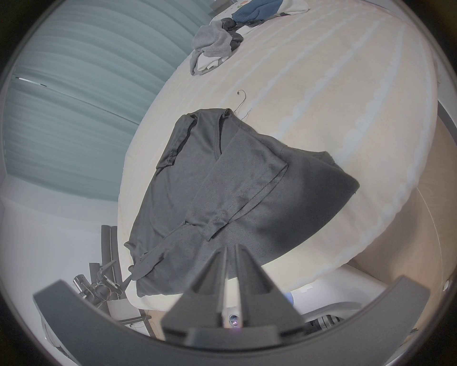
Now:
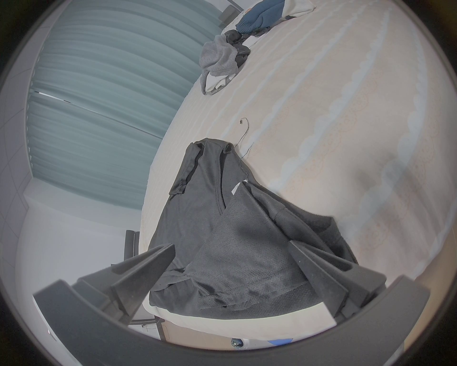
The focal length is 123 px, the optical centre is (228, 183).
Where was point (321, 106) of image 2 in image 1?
[309, 82]
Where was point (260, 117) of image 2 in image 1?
[256, 89]
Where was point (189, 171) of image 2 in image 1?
[180, 141]
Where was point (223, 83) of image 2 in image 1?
[216, 64]
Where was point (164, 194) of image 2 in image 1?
[147, 173]
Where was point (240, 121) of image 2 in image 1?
[238, 93]
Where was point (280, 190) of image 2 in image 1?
[280, 139]
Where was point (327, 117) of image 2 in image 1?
[313, 89]
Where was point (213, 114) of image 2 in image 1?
[205, 90]
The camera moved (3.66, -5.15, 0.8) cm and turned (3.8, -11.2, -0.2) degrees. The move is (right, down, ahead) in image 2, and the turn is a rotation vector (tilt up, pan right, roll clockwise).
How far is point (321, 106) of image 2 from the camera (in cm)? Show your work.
Match in image 1: (309, 82)
Lens distortion: too large to triangulate
Estimated depth ≈ 10.0 cm
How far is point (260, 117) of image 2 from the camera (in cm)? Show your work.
Match in image 1: (256, 89)
Lens distortion: too large to triangulate
Estimated depth ≈ 16.9 cm
